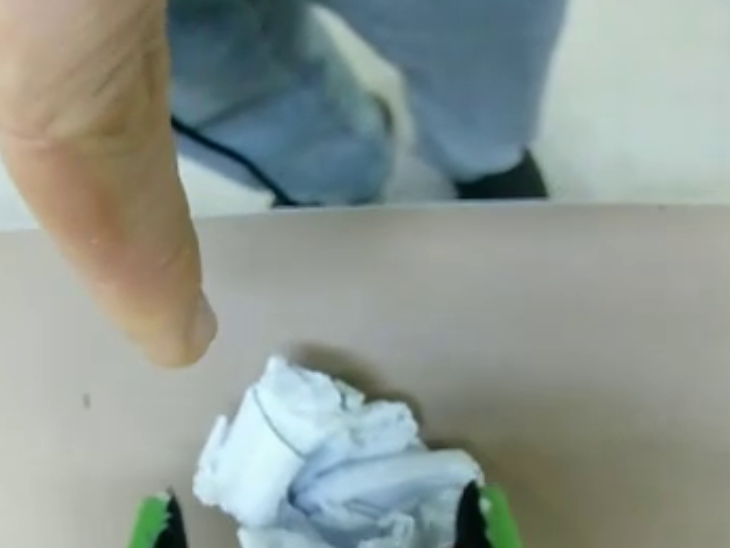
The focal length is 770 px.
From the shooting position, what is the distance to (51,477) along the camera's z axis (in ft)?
0.598

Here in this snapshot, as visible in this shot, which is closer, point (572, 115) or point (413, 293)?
point (413, 293)

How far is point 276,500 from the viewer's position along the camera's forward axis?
0.150 m

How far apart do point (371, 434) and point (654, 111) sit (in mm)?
1020

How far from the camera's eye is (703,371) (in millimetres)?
161

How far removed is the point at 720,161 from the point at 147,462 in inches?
41.22

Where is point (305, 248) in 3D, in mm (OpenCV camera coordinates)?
(-13, -6, 176)

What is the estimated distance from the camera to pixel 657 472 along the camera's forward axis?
0.161 m

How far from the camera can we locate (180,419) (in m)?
0.178

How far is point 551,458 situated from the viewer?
16.5 centimetres

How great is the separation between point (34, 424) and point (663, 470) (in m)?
0.153

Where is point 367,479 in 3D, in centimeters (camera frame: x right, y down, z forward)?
(0.1, 4.1, 15.3)

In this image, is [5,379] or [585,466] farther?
[5,379]

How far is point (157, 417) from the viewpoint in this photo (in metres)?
0.179

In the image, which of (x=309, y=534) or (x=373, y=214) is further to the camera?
(x=373, y=214)

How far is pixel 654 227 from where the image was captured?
6.47 inches

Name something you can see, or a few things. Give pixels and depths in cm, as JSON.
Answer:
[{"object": "paper ball", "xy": [322, 500], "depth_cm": 15.2}]

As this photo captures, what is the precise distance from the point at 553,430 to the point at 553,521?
0.020 metres
